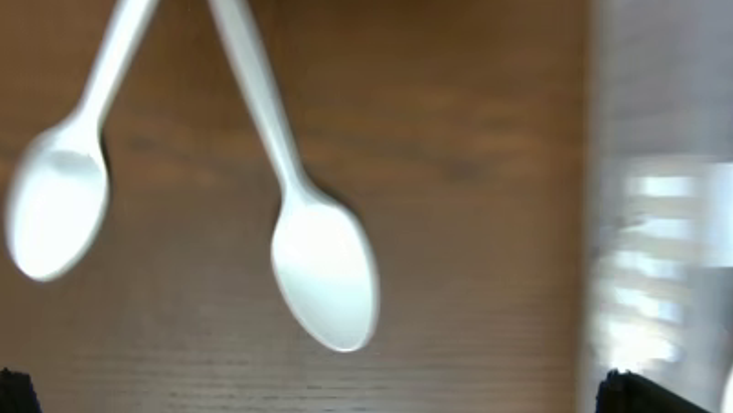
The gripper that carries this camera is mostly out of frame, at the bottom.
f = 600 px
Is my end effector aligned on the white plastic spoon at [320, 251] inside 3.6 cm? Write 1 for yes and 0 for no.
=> 0
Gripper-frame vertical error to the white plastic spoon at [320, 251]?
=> down 5.7 cm
